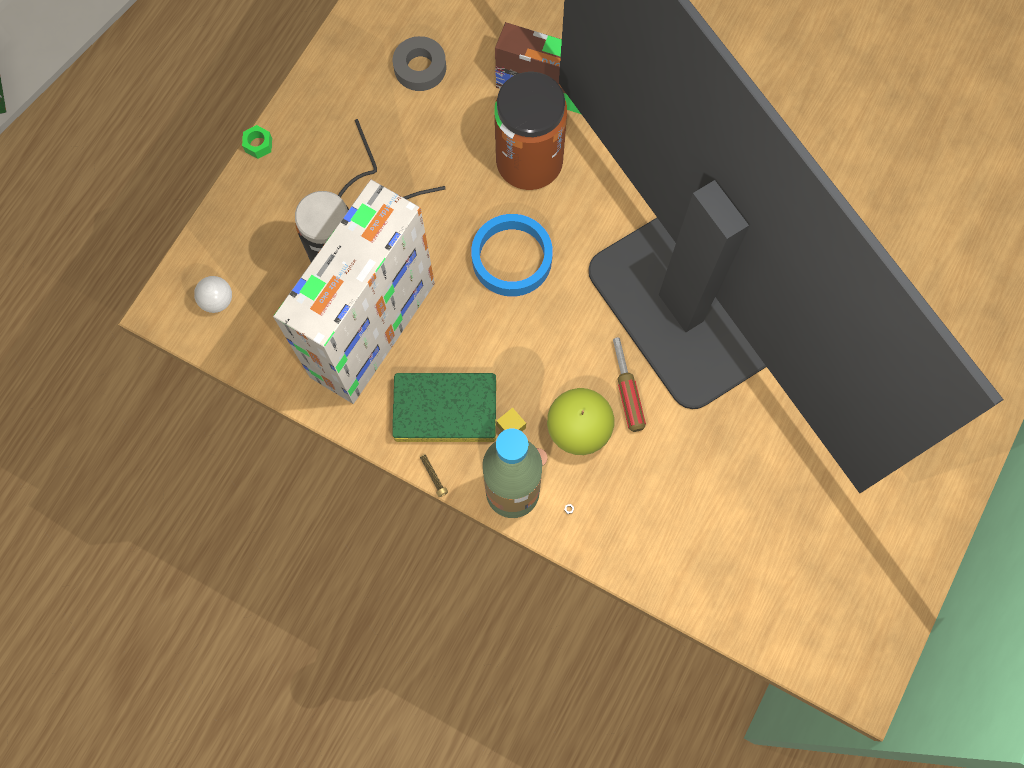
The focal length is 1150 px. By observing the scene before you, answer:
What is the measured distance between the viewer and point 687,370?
1.310 m

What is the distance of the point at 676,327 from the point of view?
1325 mm

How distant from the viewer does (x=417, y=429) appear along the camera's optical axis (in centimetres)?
127.7

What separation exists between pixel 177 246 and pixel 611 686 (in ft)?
3.455

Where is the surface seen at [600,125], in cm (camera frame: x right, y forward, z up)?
(9.9, 128.0, 28.8)

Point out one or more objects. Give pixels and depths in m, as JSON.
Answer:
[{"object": "sponge", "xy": [444, 407], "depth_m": 1.284}, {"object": "bolt", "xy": [434, 477], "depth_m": 1.277}]

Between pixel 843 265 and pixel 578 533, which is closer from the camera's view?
pixel 843 265

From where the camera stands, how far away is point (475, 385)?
4.234 ft

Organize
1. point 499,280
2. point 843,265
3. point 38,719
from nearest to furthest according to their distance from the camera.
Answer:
point 843,265, point 499,280, point 38,719

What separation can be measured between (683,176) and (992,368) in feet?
1.506

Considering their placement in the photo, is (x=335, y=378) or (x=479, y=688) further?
(x=479, y=688)

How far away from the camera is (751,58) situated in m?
1.434

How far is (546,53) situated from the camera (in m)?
1.334

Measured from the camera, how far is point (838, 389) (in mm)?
1094

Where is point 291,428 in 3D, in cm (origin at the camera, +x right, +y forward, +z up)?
(-39.7, 207.0, -8.0)

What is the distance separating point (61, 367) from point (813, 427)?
1.454 meters

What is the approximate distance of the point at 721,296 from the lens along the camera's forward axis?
4.053 ft

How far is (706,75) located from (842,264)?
199 mm
